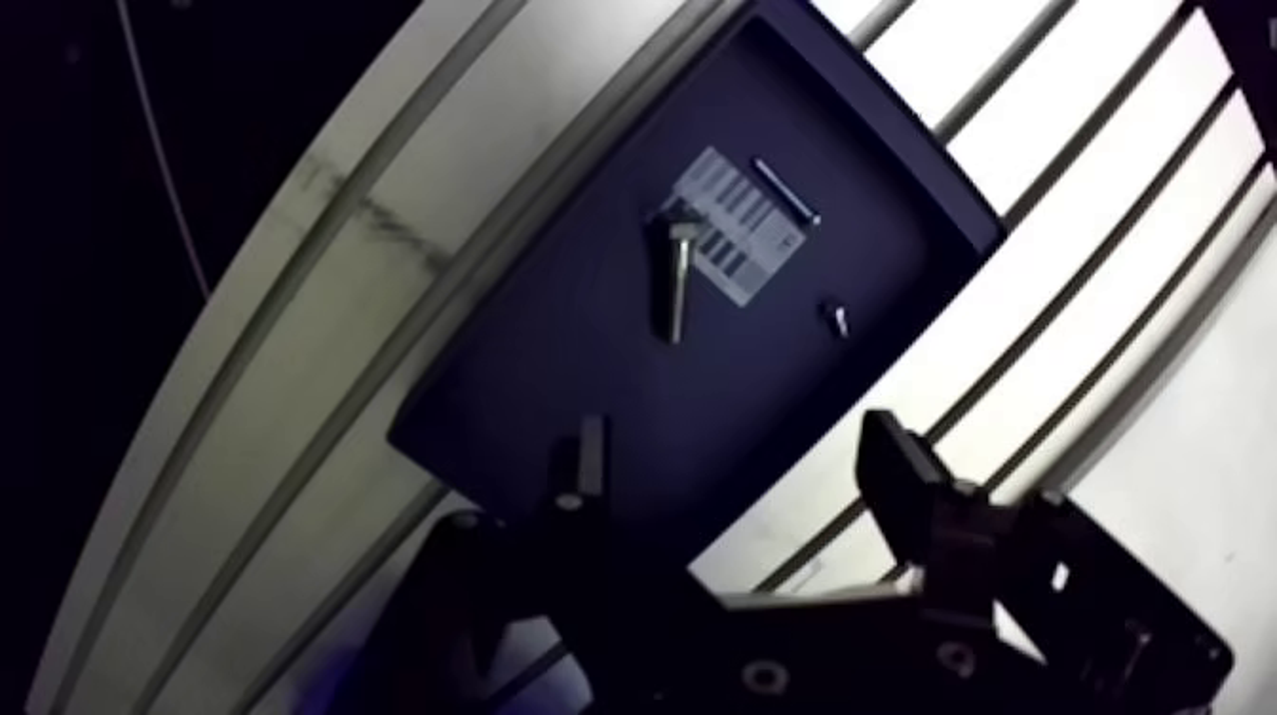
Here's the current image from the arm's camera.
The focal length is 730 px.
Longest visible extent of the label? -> 50 mm
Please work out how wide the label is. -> 35 mm
